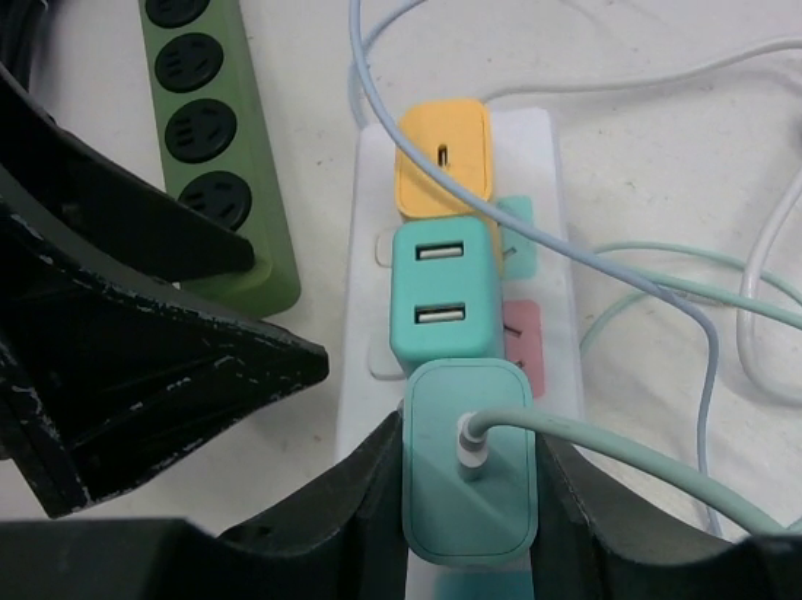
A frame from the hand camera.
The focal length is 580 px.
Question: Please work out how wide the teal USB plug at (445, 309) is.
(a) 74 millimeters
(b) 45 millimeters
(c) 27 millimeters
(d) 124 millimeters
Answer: c

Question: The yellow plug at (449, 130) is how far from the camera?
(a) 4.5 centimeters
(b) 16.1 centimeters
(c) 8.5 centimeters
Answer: b

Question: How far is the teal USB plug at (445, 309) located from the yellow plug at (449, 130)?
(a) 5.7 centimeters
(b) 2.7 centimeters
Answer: a

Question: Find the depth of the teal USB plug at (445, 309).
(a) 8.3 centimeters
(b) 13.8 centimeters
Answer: b

